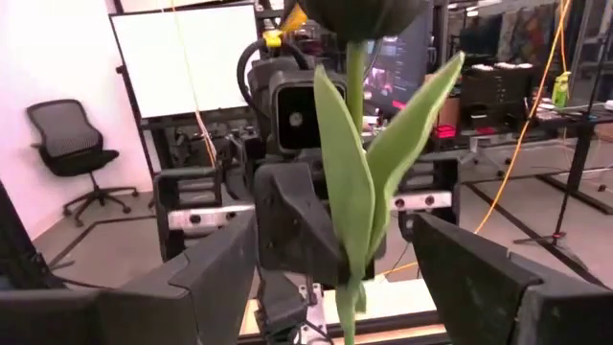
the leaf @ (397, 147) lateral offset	Right by 17 mm.
